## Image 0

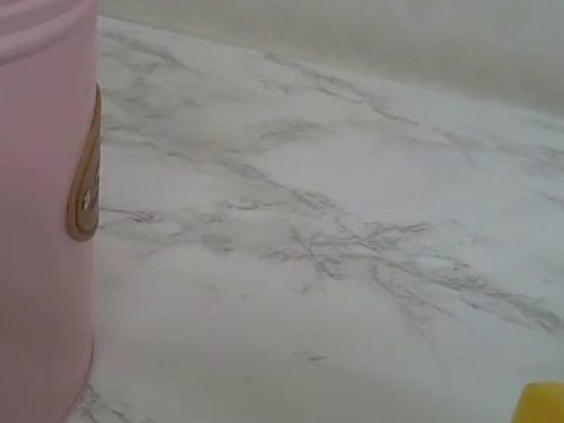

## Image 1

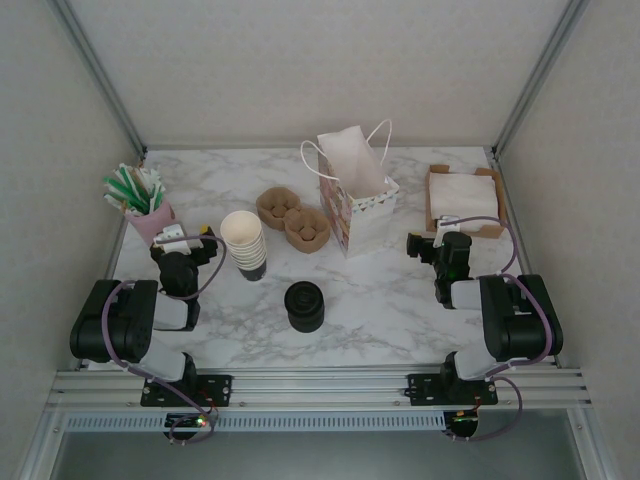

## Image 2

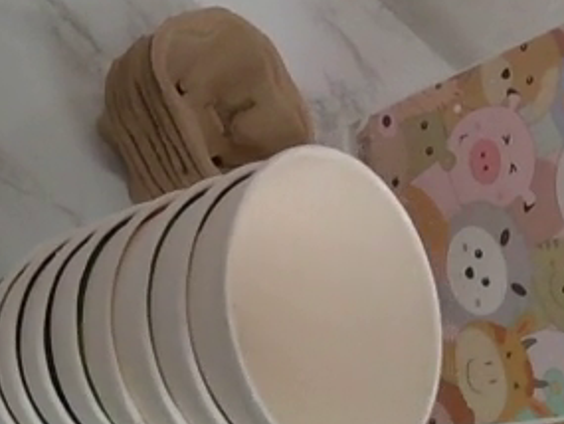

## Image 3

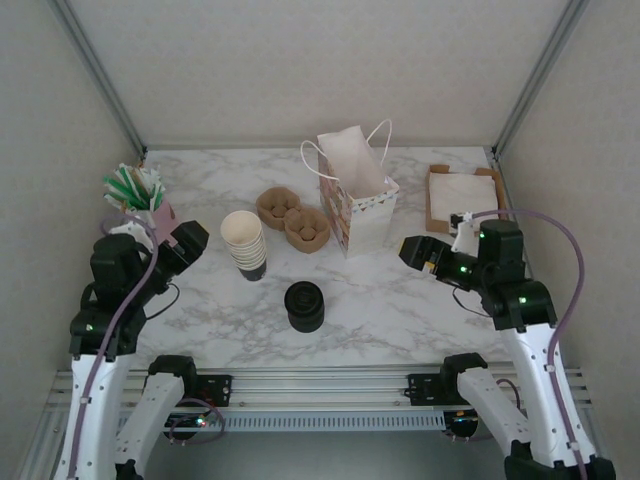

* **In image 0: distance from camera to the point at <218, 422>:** 209 mm.
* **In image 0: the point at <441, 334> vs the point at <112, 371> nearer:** The point at <112, 371>.
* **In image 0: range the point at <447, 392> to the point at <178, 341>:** 106 mm.
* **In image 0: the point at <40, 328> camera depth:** 160 mm.
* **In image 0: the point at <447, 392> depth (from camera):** 241 mm.
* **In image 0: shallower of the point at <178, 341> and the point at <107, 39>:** The point at <178, 341>.
